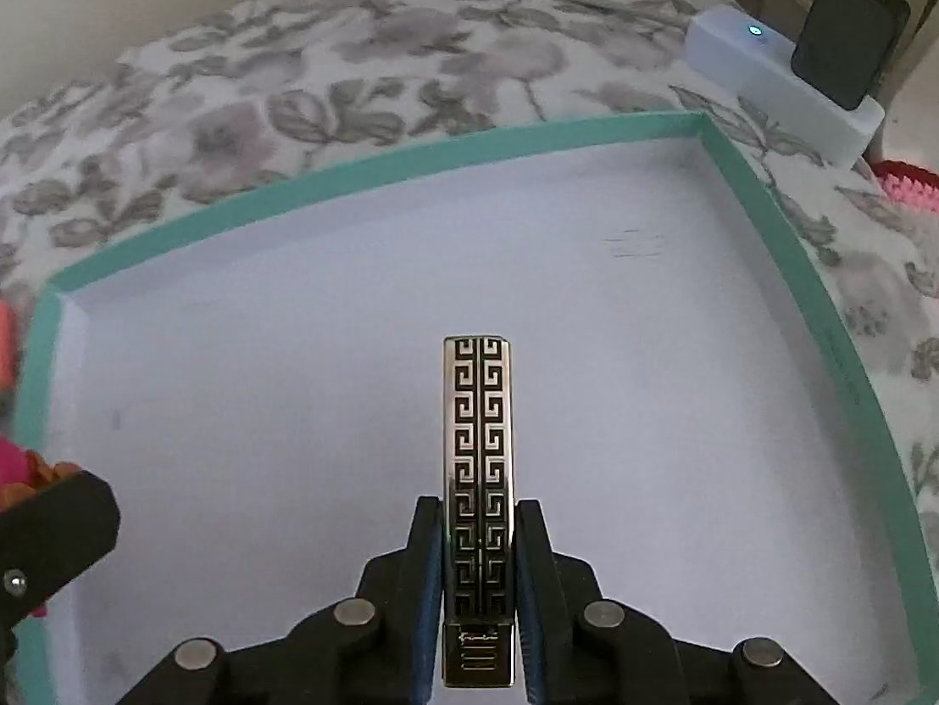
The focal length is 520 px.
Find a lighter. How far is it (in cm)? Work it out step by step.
Location: (480, 458)
Endpoints: (446, 512), (513, 512)
Apparent size = 513 - 446 = 67 px
True size ~ 1.5 cm
Distance = focal length * true size / apparent size = 520 * 1.5 / 67 = 11.6 cm
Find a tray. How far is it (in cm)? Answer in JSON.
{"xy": [742, 178], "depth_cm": 16.9}
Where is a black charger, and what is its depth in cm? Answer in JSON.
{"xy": [848, 42], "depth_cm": 15.4}
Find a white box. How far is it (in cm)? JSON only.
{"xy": [759, 68], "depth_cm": 20.5}
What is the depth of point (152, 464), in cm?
16.4
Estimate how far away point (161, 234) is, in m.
0.177
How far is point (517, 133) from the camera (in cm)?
17.7
